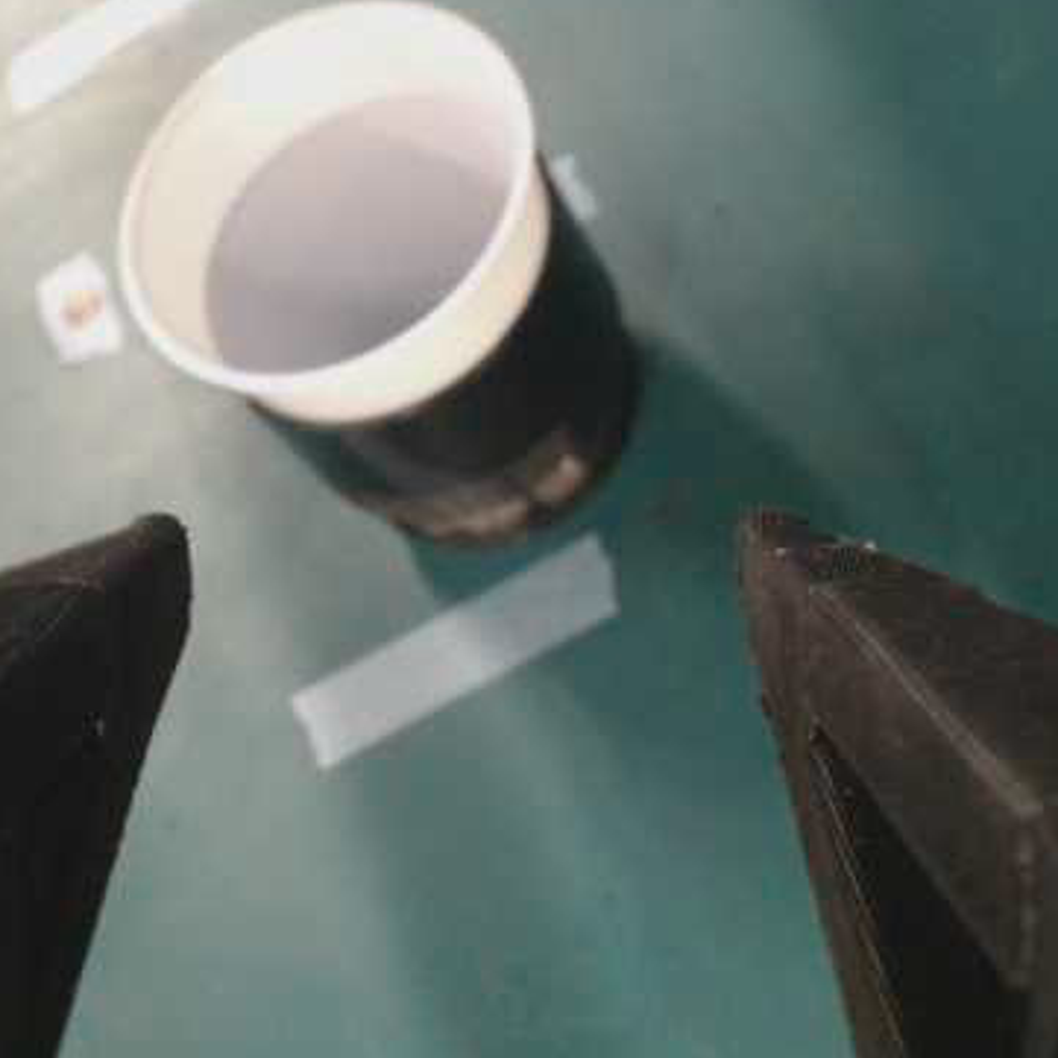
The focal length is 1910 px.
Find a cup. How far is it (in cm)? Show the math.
Location: (353, 250)
Opposite edges: (257, 35), (478, 543)
Size in pixels = √((478 − 257)² + (543 − 35)²) = 554 px
Physical size ≈ 10.5 cm
Distance from the camera = focal length × physical size ÷ size in pixels = 1910 × 10.5 ÷ 554 = 36.2 cm
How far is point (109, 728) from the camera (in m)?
0.136
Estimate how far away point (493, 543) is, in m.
0.381
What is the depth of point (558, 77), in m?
0.425
